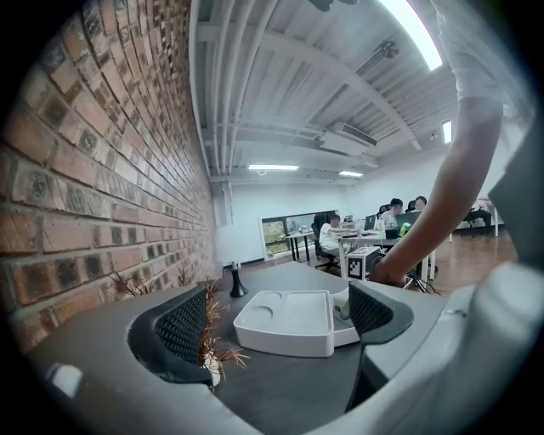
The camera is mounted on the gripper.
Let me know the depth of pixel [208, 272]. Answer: I'd estimate 4.5 feet.
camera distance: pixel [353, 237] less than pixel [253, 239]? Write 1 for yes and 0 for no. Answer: 1
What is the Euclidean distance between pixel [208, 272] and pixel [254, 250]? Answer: My estimate is 8.5 feet.
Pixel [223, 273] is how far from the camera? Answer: Estimated at 10.5 feet.
